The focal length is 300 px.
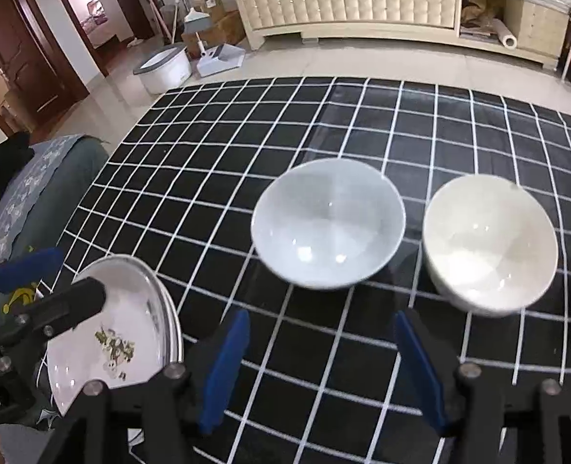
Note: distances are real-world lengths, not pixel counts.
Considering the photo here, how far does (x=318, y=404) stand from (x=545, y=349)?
18.6cm

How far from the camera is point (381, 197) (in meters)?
0.212

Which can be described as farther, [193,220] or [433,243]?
[193,220]

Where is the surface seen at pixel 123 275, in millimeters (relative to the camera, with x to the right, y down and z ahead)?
(-150, 39, 243)

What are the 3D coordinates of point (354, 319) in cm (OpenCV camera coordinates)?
(5.2, 6.6, 21.5)

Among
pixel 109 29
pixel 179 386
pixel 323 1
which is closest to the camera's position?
pixel 179 386

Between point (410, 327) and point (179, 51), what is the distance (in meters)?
1.672

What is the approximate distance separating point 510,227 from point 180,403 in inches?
9.47

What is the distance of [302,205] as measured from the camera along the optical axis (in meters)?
0.240

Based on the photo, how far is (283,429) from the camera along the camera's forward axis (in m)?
0.184

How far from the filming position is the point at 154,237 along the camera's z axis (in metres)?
0.313

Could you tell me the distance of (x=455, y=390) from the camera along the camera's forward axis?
2.45 inches

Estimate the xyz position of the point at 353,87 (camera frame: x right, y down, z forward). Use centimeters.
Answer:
(8.9, -19.8, 36.5)

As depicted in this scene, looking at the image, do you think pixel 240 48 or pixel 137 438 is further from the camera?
pixel 240 48

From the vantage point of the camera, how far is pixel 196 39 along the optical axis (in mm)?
1327

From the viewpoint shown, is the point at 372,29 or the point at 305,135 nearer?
the point at 305,135

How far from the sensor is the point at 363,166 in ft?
0.723

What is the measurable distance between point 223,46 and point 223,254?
5.099 ft

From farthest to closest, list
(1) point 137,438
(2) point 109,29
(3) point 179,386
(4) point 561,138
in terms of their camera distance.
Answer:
(2) point 109,29
(4) point 561,138
(1) point 137,438
(3) point 179,386

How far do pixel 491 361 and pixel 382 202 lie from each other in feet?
0.490

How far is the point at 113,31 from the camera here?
2.762 meters

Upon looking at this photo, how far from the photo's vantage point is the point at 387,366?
0.190m

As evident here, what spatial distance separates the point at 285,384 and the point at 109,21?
4.377 meters
